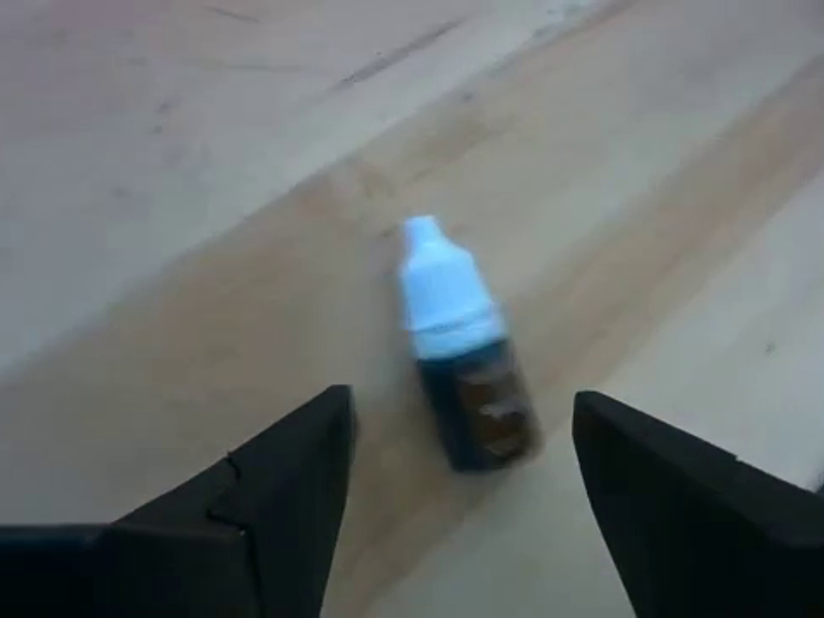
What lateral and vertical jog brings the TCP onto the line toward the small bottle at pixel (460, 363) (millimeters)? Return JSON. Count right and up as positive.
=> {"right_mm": -2, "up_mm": 13}
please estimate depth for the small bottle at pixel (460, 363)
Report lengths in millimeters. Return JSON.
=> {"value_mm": 99}
